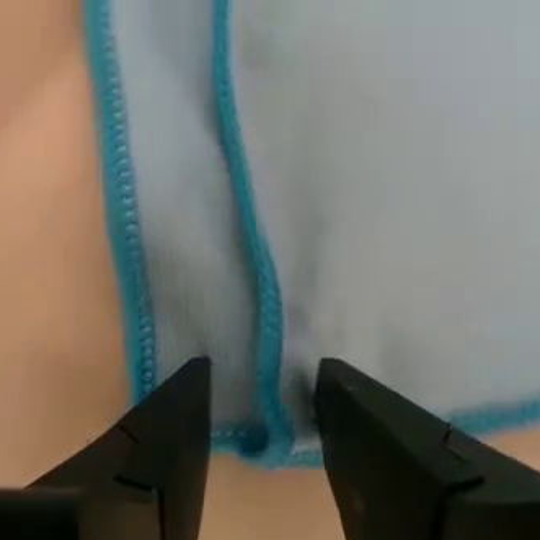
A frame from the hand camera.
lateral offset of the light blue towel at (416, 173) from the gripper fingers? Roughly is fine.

Approximately 0.04 m to the right.

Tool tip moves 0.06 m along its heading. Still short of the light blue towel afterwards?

no

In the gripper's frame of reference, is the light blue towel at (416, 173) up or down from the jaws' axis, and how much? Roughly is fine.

Shift 0.04 m up.

